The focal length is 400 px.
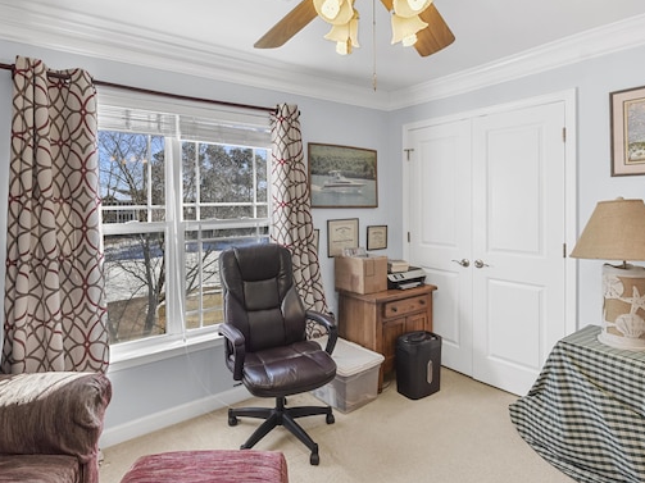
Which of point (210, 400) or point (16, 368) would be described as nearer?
point (16, 368)

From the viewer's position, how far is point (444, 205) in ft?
11.6

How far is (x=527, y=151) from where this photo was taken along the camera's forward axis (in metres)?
2.99

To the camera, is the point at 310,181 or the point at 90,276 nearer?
the point at 90,276

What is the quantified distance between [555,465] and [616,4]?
2.48m

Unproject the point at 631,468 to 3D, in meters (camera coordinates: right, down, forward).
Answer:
(1.46, 1.08, 2.01)

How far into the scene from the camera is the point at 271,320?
257 centimetres

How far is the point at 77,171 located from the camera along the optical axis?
6.89 feet

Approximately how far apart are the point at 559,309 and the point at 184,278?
2579mm

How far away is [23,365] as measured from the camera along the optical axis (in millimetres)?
1905

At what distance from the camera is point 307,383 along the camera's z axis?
218 cm

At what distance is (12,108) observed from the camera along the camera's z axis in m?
2.00

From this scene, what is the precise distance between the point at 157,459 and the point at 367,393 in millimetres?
1760

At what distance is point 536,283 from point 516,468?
1.29 m

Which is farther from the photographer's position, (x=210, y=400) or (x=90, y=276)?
(x=210, y=400)

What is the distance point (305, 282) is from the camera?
3.04 meters

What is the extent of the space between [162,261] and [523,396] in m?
2.63

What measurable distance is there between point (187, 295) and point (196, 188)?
2.43 feet

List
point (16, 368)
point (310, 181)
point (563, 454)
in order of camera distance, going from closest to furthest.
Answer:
point (16, 368)
point (563, 454)
point (310, 181)

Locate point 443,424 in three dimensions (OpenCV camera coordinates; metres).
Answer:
(0.78, 1.19, 2.67)

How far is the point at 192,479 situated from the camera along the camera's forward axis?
1.33 metres

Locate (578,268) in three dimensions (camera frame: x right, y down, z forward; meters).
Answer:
(1.68, 0.18, 2.78)

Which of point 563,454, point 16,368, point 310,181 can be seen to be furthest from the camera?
point 310,181
